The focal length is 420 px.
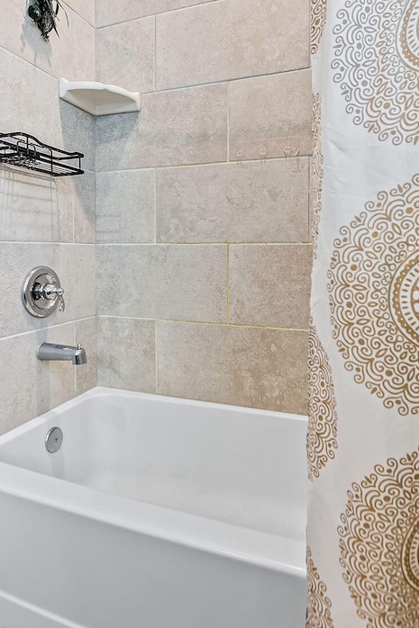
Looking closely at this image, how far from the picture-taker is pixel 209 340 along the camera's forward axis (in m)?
1.58

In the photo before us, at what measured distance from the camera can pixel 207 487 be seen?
62.3 inches

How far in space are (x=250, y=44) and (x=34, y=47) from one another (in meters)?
0.71

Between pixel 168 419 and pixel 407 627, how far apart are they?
1.09 m

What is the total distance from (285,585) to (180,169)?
1.28 meters

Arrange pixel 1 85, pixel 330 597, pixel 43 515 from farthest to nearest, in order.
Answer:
pixel 1 85, pixel 43 515, pixel 330 597

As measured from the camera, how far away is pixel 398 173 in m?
0.57

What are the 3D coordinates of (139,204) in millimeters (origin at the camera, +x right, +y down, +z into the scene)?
(-273, -429, 1620)

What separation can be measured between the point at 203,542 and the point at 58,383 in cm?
94

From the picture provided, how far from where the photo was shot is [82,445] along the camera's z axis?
163 cm

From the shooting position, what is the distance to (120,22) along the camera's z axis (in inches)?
60.9

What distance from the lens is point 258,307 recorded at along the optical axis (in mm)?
1488

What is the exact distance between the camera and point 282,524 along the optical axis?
1471 millimetres

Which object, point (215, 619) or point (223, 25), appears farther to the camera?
point (223, 25)

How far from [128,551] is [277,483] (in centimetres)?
74

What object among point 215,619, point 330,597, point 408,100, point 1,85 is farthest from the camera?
point 1,85

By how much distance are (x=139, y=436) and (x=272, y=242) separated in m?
0.89

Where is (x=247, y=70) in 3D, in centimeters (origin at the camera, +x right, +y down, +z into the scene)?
(13, -83, 138)

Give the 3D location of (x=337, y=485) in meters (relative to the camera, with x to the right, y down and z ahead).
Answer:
(0.19, 0.25, 0.65)

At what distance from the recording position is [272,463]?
1.50 meters

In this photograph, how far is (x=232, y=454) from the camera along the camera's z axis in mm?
1554

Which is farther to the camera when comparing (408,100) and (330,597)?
(330,597)

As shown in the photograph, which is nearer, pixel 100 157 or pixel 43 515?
pixel 43 515
